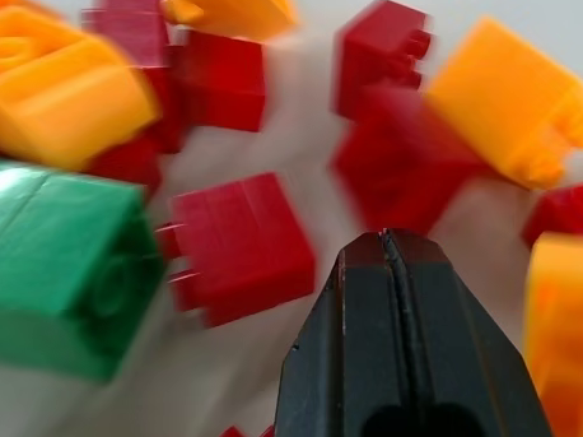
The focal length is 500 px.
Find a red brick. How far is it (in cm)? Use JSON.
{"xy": [242, 245], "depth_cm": 11.5}
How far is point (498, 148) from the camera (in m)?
0.151
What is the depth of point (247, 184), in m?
0.128
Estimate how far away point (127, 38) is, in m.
0.150
